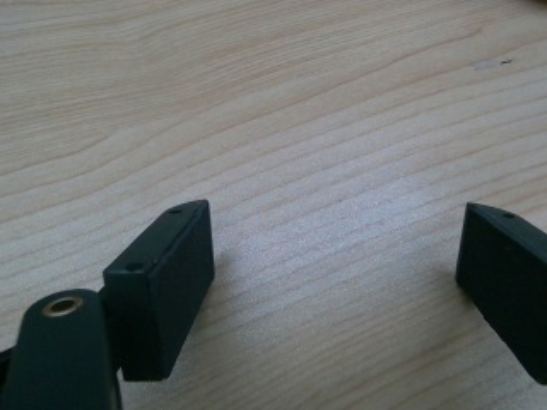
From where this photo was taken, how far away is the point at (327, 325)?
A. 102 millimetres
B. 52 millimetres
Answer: A
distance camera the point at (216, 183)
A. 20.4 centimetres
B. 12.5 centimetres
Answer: B
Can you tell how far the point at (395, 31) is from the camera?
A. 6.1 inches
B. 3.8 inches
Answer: A
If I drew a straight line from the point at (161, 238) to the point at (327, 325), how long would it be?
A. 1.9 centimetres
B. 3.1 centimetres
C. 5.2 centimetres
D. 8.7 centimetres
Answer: C
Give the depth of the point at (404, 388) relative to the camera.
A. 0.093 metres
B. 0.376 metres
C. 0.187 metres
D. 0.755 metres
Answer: A
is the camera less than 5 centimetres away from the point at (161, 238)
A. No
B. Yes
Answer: A
